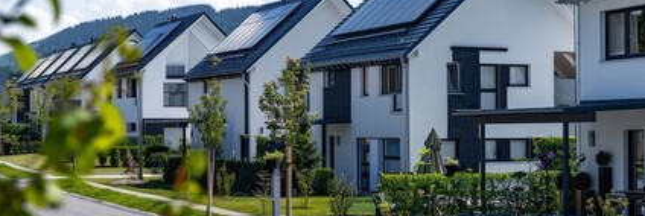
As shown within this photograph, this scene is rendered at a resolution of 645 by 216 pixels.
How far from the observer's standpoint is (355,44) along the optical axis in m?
36.8

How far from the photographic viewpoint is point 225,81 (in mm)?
46404

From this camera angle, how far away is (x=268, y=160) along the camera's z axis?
112ft

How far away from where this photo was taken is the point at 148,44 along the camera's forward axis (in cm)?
5983

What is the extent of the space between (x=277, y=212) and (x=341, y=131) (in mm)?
14591

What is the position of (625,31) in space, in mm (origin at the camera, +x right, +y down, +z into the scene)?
(5649, -1431, 24012)

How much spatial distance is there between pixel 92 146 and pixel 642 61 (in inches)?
855

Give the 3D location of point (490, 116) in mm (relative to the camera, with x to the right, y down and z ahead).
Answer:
(3289, 164, 25335)

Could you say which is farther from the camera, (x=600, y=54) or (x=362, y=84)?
(x=362, y=84)

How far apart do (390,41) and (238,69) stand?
34.6 ft

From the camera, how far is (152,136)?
5901 cm

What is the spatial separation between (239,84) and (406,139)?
40.1 feet

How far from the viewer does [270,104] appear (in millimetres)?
30518

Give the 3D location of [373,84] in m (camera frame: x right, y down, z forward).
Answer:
(1.41, -0.65, 36.03)

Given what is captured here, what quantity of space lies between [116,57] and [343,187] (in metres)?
23.2

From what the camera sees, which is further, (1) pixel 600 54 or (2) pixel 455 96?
(2) pixel 455 96

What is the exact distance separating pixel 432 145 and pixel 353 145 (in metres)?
8.99

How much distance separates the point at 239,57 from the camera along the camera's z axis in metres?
45.7

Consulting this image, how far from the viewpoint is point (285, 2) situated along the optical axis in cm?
4861

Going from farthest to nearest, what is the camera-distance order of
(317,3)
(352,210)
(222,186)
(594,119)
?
(317,3)
(222,186)
(352,210)
(594,119)

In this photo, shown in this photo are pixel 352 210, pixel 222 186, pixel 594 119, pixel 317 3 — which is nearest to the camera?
pixel 594 119

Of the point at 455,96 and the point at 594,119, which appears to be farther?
the point at 455,96

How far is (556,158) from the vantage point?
99.0 ft
